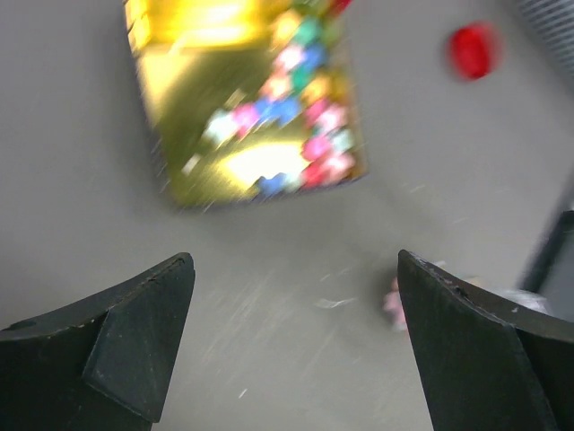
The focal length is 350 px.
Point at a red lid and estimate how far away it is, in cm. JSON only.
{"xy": [473, 47], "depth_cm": 42.2}
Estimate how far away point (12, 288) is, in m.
0.261
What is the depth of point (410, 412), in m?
0.380
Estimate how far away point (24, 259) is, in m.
0.264
